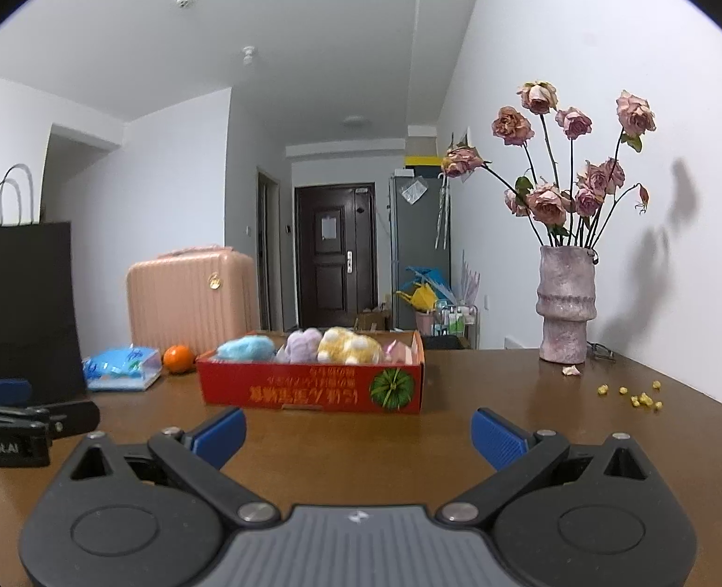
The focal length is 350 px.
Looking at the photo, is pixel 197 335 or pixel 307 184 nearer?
pixel 197 335

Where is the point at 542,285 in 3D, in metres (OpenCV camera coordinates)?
(0.379, -0.024, 0.660)

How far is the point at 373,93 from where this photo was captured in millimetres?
3140

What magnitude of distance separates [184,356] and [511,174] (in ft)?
4.979

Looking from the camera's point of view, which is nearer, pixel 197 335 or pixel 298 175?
pixel 197 335

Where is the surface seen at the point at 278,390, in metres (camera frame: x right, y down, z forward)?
(-0.113, 0.131, 0.455)

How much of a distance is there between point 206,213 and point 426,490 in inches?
121.51

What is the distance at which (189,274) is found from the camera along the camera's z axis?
26.60 inches

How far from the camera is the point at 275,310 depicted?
4.145 metres

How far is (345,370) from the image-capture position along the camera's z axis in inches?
17.31

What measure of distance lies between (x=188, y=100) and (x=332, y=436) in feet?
11.879

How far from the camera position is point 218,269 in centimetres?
67.2

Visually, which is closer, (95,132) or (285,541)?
(285,541)

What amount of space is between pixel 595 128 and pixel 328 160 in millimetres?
4543

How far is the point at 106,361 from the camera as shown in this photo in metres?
0.510

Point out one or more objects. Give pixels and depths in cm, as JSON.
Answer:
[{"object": "red box", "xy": [312, 388], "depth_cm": 44.9}, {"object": "worktop", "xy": [499, 388], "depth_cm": 51.6}]

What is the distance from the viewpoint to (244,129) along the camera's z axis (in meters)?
3.134

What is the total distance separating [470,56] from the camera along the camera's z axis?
1861mm
